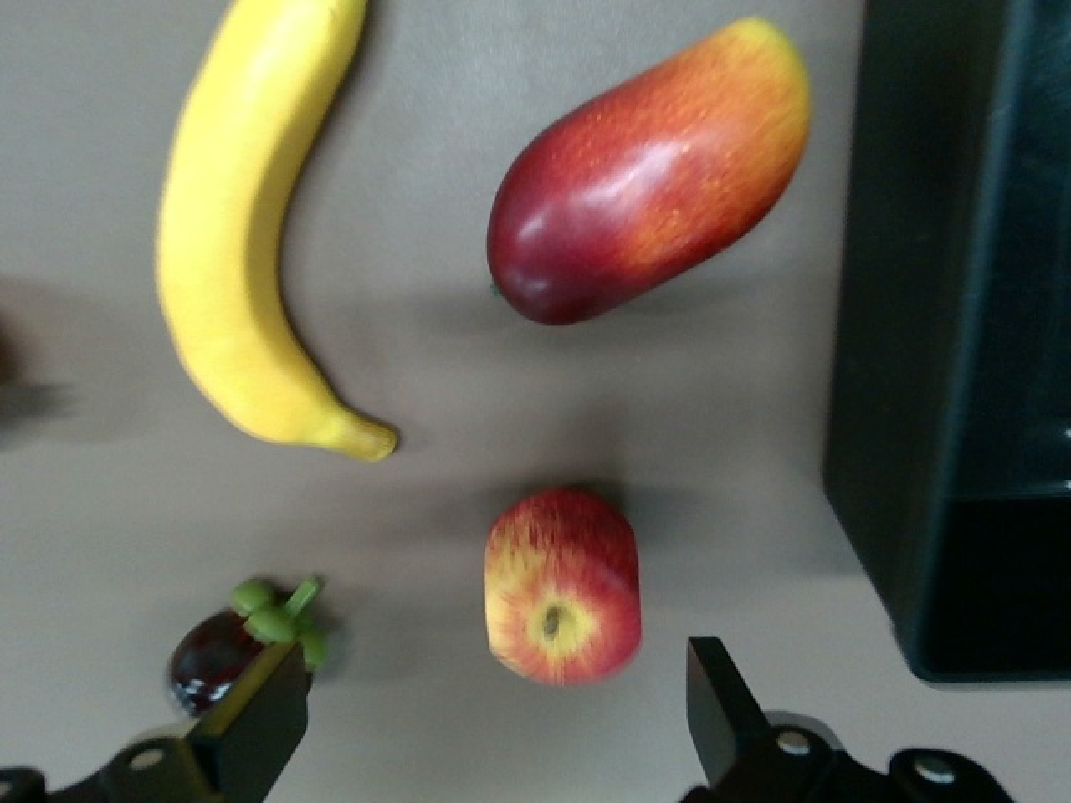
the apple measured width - 6 cm.
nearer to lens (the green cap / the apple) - The apple.
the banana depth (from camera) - 23 cm.
